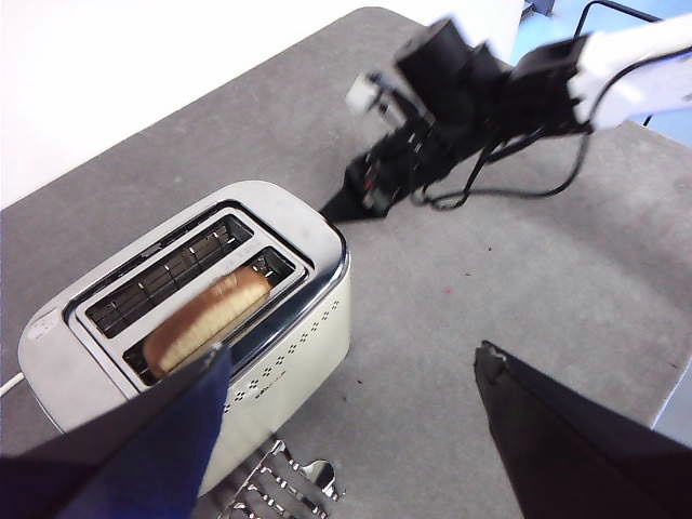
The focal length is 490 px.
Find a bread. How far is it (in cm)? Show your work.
Position in the image: (207, 318)
Opposite edges: (146, 364), (265, 276)
Size in the image = sqrt((265 - 146)**2 + (364 - 276)**2) = 148 px
Actual size ~ 10.3 cm
Distance from the camera = focal length * actual size / size in the image = 490 * 10.3 / 148 = 34.1 cm
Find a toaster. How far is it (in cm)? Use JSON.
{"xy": [308, 348], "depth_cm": 42.6}
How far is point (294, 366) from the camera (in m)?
0.42
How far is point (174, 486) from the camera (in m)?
0.10
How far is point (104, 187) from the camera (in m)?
0.70
